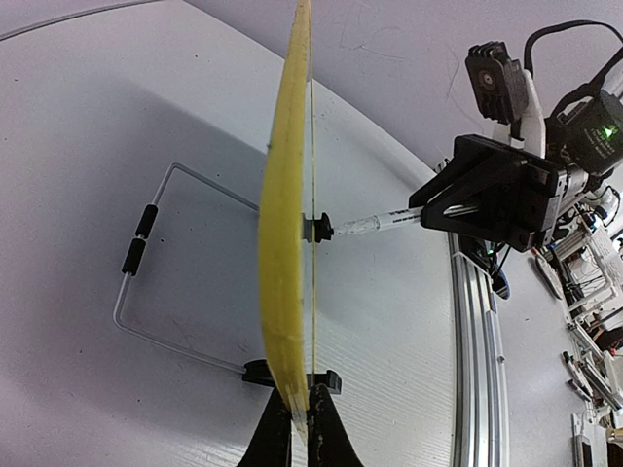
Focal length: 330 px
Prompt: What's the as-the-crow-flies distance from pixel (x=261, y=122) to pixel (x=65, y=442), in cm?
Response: about 40 centimetres

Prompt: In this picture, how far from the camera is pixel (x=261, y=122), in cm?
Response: about 42 centimetres

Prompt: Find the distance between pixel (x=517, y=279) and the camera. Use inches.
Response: about 23 inches

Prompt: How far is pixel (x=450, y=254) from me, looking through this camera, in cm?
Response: about 49 centimetres

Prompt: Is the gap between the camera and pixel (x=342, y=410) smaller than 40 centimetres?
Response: yep

